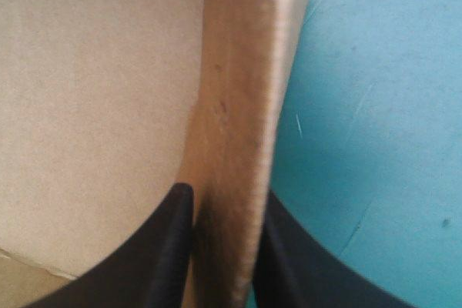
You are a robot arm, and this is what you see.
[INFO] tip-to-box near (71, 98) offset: 76 millimetres to the left, then 10 millimetres up, then 82 millimetres forward
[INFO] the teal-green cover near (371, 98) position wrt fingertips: 69 millimetres to the right, then 17 millimetres up, then 62 millimetres forward
